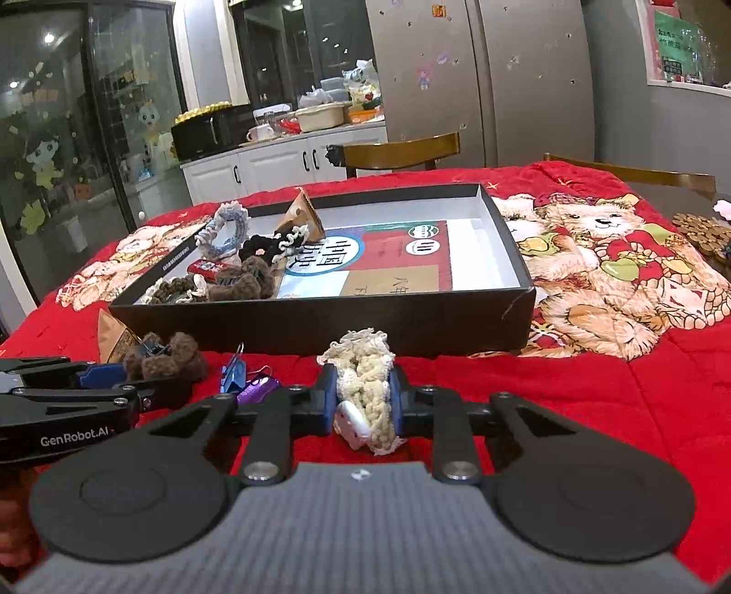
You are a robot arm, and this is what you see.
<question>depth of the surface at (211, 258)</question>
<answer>13.7 inches.</answer>
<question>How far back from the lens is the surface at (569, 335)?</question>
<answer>7.2 inches.</answer>
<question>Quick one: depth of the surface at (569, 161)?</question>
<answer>22.6 inches.</answer>
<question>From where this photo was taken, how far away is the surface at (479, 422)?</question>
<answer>3.3 inches.</answer>
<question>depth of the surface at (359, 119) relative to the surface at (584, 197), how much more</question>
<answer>54.0 inches.</answer>
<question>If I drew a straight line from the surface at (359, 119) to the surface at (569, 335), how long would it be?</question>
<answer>72.9 inches.</answer>
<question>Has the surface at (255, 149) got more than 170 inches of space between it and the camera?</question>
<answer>Nope.</answer>
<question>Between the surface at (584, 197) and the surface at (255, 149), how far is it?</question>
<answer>71.8 inches.</answer>
